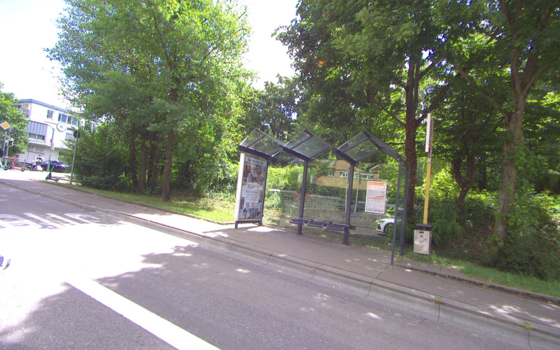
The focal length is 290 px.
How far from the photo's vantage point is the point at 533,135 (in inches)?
332

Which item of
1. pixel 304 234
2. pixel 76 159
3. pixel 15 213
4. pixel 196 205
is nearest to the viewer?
pixel 15 213

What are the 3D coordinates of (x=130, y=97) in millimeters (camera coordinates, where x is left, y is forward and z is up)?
(5566, 10634, 3033)

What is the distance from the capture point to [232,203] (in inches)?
604

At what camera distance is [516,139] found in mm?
7103

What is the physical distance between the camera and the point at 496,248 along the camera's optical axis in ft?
24.8

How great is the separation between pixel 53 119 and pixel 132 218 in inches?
2157

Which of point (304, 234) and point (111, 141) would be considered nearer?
point (304, 234)

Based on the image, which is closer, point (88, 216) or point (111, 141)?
point (88, 216)

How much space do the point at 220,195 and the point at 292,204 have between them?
469 centimetres

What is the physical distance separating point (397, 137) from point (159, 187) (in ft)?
46.7

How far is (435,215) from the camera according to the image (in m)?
10.4

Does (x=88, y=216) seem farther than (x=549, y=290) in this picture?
Yes

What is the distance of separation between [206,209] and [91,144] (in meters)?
8.40

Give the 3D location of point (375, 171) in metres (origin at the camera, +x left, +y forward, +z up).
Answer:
(-4.18, 12.71, 0.50)

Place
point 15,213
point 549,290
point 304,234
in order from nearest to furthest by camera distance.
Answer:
point 549,290, point 15,213, point 304,234

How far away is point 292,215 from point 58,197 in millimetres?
9157

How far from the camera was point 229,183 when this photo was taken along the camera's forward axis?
17540mm

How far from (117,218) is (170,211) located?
1.99 meters

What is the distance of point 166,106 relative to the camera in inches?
423

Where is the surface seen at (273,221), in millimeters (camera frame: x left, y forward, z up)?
(336, 12246, -1585)

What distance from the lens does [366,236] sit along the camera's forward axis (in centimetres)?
1048

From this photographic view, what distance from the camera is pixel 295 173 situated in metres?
17.4
